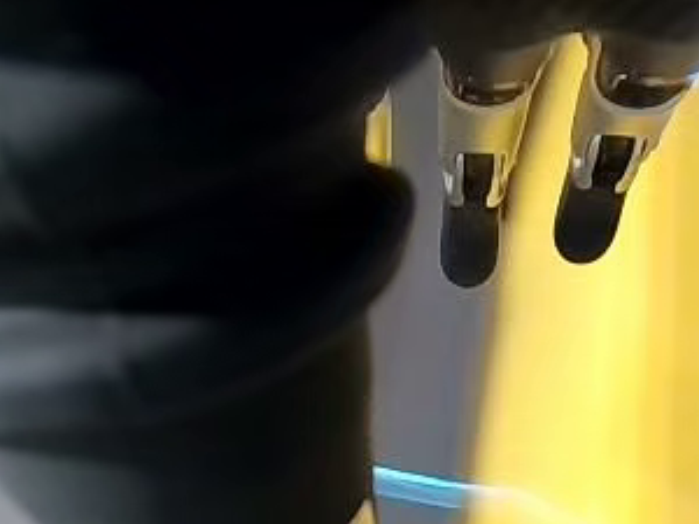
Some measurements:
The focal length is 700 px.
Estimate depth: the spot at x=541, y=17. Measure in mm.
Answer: 93
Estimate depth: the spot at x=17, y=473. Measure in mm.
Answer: 70
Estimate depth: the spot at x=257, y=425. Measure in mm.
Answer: 66
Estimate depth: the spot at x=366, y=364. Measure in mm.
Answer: 78
